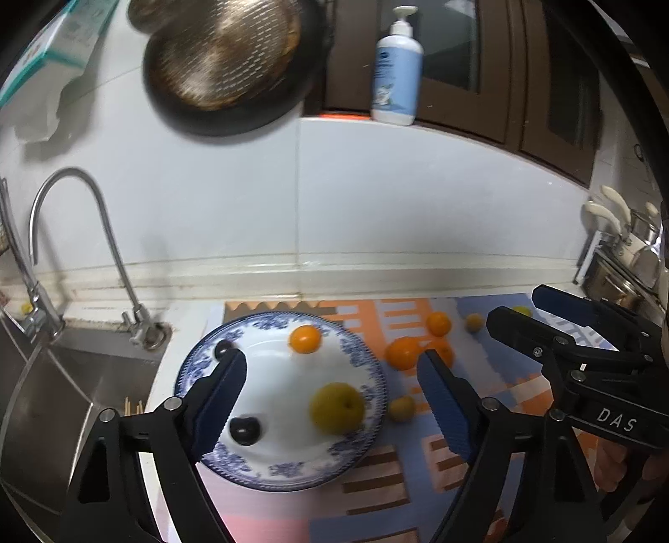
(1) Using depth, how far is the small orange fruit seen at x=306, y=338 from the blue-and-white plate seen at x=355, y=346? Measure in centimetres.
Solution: 5.7cm.
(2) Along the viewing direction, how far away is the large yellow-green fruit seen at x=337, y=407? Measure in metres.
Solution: 0.188m.
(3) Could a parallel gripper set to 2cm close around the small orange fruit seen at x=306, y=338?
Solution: No.
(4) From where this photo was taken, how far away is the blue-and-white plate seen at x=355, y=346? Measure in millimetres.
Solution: 286mm.
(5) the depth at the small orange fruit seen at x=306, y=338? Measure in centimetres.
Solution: 27.6cm.
